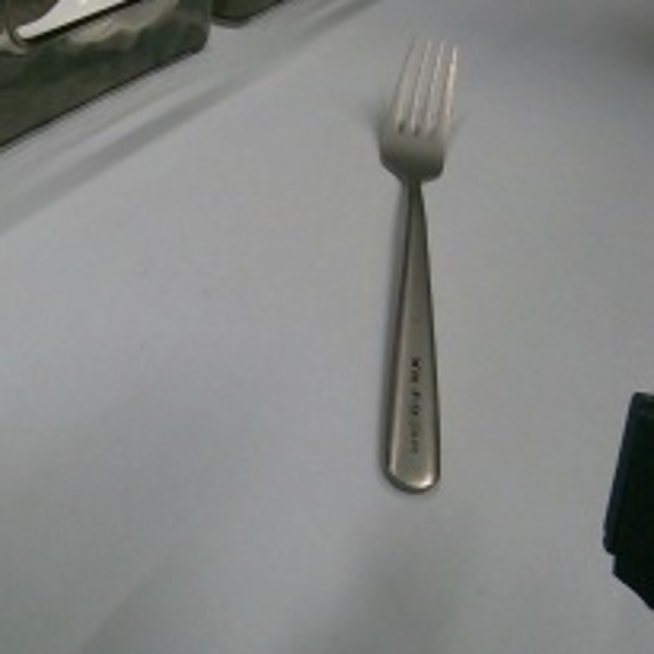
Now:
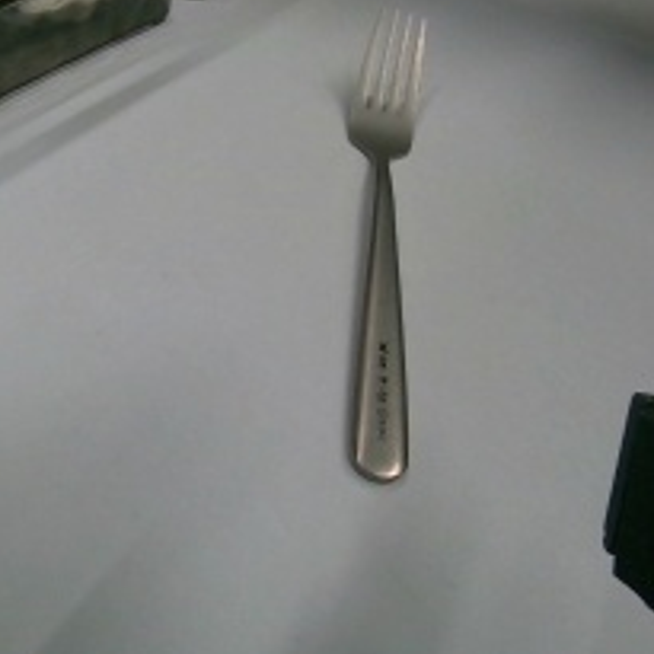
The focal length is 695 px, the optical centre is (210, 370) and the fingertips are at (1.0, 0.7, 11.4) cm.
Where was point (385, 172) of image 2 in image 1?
[417, 194]
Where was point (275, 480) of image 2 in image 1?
[311, 488]
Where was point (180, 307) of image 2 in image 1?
[219, 323]
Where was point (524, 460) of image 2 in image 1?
[554, 473]
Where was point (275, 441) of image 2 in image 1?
[311, 452]
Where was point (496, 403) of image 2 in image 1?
[526, 417]
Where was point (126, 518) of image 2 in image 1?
[166, 522]
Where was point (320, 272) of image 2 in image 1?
[354, 290]
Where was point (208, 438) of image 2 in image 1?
[246, 448]
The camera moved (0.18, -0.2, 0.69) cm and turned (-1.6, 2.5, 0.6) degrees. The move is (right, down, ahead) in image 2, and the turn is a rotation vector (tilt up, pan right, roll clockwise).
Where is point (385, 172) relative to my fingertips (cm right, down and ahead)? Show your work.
Match in image 1: (417, 194)
Lens distortion: small
Corrected for the turn = (417, 194) rotated by (1.6, -2.5, -0.6) degrees = (384, 173)
Parallax in x = 384 - 385 = -1 px, too small to triangulate
Estimated depth ≈ 23.0 cm
Right of the camera = (x - centre x) · depth / focal length = (385 - 210) · 23.0 / 695 = 5.8 cm
Down from the camera = (y - centre y) · depth / focal length = (172 - 370) · 23.0 / 695 = -6.6 cm
From the fingertips = (right, down, depth) - fingertips = (5.8, -6.6, 23.0) - (1.0, 0.7, 11.4) = (4.8, -7.3, 11.6) cm
Between the fingers? no
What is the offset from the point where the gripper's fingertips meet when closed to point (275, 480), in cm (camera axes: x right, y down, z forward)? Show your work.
Match in image 1: (311, 488)
Lens distortion: small
Corrected for the turn = (311, 488) rotated by (1.6, -2.5, -0.6) degrees = (281, 467)
Parallax in y = 467 - 480 = -13 px
Pixels from centre = 467 - 370 = 97 px
Depth = (focal length · move down - pixels from centre · move ahead) / parallax = (695 · (-0.2) - 97 · 0.69) / (-13) = (-139 - 66.93) / (-13) = -205.93 / (-13) = 15.8 cm
Right of the camera = (x - centre x) · depth / focal length = (275 - 210) · 15.8 / 695 = 1.5 cm
Down from the camera = (y - centre y) · depth / focal length = (480 - 370) · 15.8 / 695 = 2.5 cm
From the fingertips = (right, down, depth) - fingertips = (1.5, 2.5, 15.8) - (1.0, 0.7, 11.4) = (0.5, 1.8, 4.4) cm
Between the fingers? no
